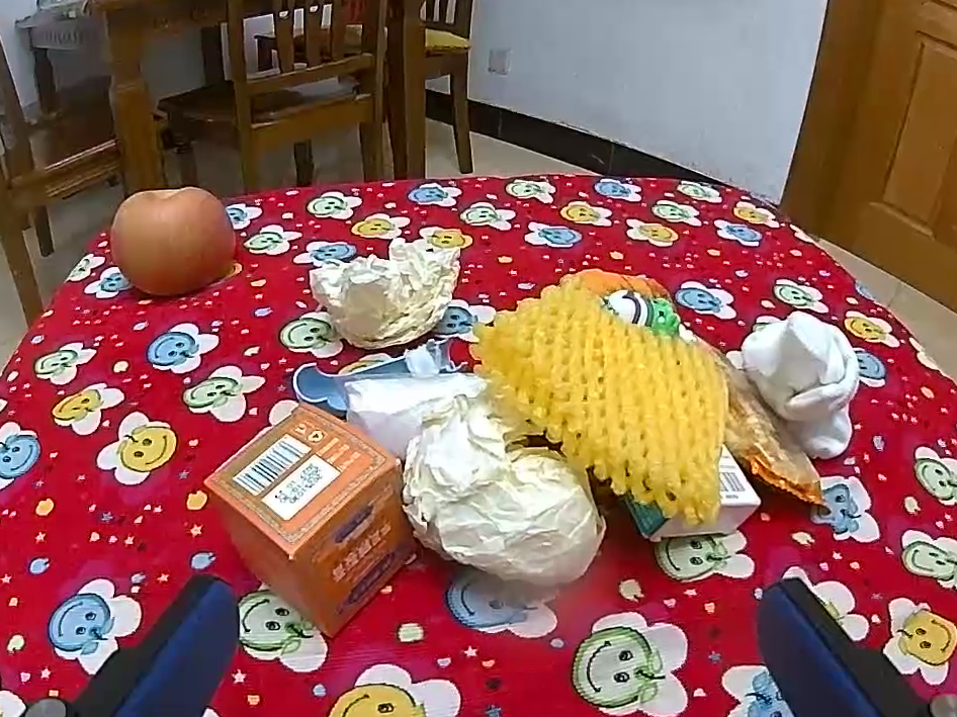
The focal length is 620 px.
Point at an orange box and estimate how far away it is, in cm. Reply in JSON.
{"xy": [309, 502], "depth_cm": 16.4}
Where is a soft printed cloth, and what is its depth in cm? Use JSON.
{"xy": [798, 360], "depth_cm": 21.4}
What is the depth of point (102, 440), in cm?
23.9
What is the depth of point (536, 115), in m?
2.041
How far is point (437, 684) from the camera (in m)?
0.173
